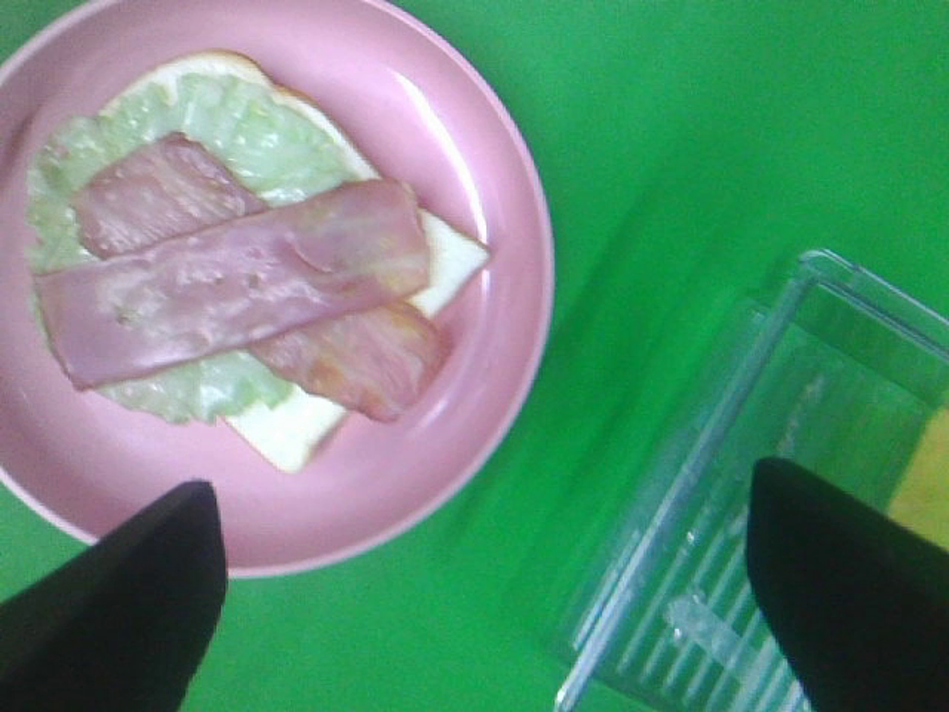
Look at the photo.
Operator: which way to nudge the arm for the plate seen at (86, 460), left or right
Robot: left
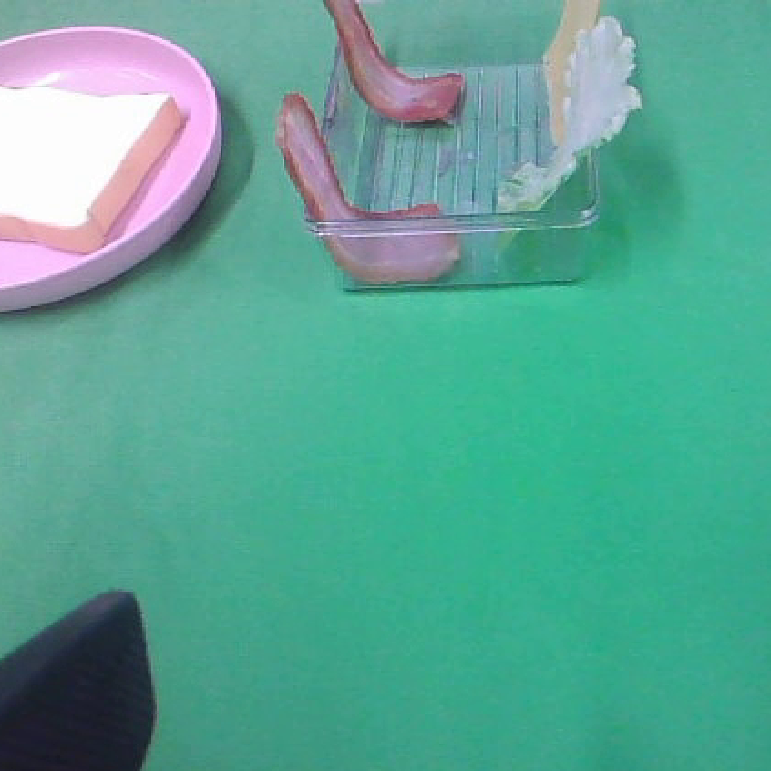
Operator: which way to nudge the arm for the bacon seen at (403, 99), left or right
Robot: left
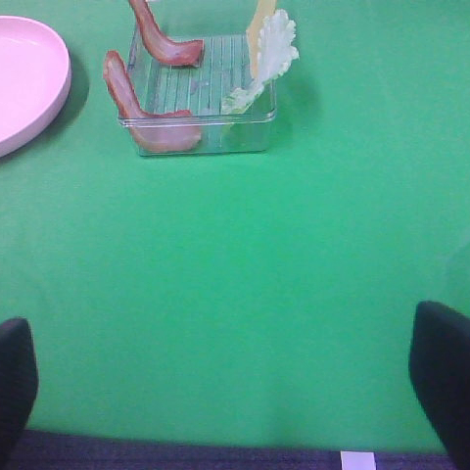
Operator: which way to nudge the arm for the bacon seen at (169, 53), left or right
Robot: left
